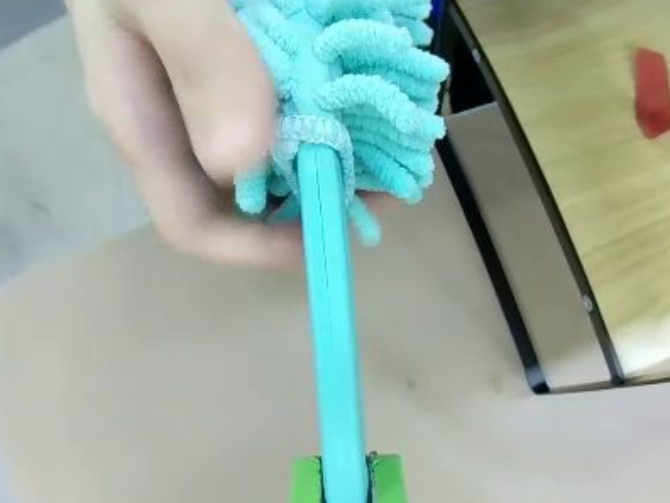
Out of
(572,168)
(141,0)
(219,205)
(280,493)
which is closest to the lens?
(141,0)

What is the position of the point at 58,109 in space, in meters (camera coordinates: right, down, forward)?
(-0.761, -0.411, 1.568)

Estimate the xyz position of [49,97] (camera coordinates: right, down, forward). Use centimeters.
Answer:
(-79.7, -45.3, 158.2)

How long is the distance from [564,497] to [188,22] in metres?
0.376

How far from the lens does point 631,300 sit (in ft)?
0.797

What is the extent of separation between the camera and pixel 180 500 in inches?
15.46

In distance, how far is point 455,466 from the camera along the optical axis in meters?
0.384

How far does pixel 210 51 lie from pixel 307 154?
0.031 m

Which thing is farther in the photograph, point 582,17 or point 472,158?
point 472,158

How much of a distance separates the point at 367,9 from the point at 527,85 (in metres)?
0.154

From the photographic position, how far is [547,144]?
26.3cm

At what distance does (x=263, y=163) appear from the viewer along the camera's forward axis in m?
0.134

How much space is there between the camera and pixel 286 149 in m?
0.137

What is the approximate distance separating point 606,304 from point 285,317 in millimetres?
232

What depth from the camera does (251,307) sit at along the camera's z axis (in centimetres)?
42.3

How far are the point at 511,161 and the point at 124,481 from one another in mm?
362

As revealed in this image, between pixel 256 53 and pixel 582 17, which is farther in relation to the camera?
pixel 582 17

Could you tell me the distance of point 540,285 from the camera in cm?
41.0

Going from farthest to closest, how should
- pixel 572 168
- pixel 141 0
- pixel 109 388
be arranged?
1. pixel 109 388
2. pixel 572 168
3. pixel 141 0

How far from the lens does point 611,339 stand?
241mm

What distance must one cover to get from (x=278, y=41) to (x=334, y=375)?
7.8cm

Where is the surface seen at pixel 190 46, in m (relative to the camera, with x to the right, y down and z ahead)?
(-0.030, -0.044, 0.125)

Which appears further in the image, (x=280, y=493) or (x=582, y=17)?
(x=280, y=493)
